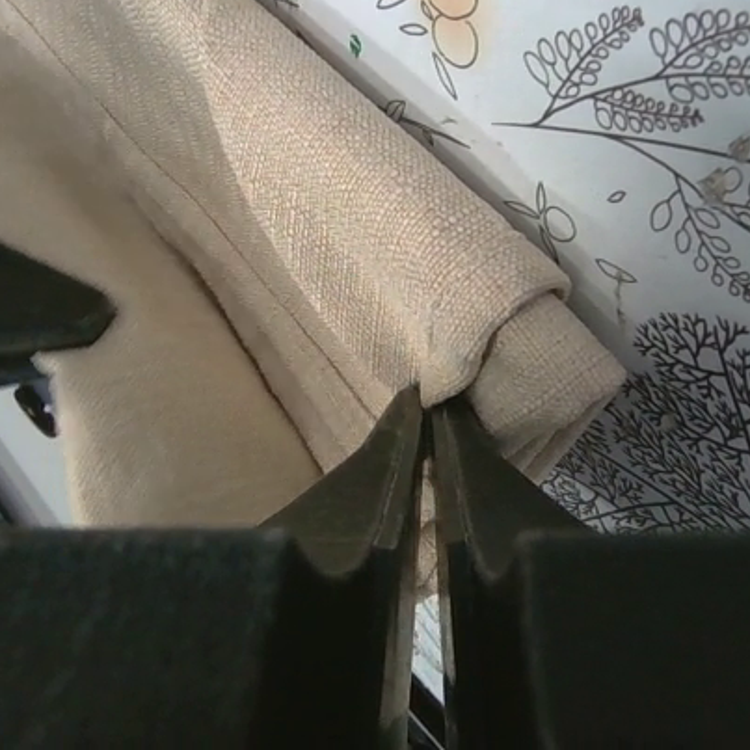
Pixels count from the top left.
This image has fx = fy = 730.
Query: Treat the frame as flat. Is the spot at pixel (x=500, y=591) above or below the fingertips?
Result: below
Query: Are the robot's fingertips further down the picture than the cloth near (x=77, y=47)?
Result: yes
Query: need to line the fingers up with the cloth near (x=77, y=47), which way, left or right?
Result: left
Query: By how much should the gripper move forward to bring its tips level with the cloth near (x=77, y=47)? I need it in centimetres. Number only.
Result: 7.0
